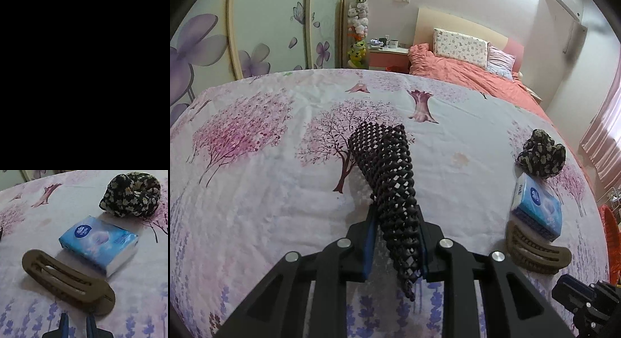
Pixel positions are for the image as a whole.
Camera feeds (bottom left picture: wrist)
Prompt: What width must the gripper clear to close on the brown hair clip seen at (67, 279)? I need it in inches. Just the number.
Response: 1.2

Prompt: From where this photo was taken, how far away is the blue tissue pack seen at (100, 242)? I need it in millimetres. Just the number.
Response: 164

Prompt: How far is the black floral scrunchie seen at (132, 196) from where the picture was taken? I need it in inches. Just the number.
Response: 6.4

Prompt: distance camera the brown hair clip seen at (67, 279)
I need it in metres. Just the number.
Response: 0.155

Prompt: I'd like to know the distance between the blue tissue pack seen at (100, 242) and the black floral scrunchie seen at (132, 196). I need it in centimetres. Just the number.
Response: 6.7

